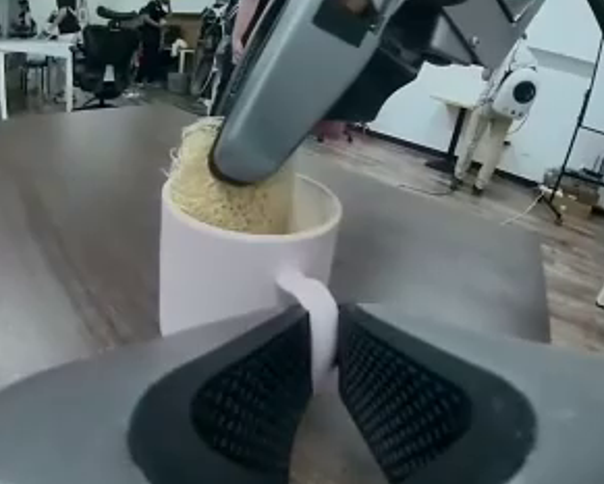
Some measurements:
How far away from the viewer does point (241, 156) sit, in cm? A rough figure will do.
About 11 cm from the camera.
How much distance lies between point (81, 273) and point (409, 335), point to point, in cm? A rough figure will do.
About 22 cm, straight-line.
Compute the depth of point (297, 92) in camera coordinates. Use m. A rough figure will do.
0.10 m or so.
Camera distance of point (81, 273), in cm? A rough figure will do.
20 cm, roughly.
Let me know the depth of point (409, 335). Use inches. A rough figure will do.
4 in or so.
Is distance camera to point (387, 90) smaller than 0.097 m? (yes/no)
No
